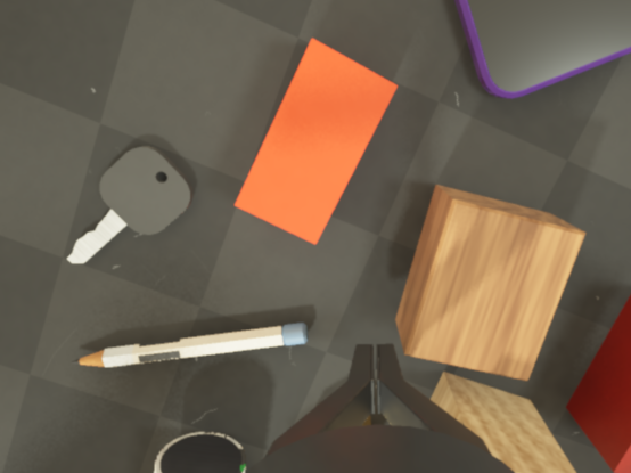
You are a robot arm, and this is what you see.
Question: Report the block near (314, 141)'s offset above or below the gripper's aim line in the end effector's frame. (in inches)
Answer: Up 2.9 inches

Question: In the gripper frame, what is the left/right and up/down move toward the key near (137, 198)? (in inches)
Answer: Left 3.3 inches, up 2.1 inches

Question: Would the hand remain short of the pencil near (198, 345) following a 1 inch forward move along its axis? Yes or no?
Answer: No

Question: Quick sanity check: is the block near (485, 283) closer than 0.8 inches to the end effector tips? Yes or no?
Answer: No

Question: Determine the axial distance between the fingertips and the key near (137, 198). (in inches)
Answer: 0.7 inches

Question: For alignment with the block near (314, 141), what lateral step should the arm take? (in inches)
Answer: Left 0.7 inches

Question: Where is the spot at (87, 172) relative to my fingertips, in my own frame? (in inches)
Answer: Left 4.0 inches, up 2.4 inches, forward 0.8 inches

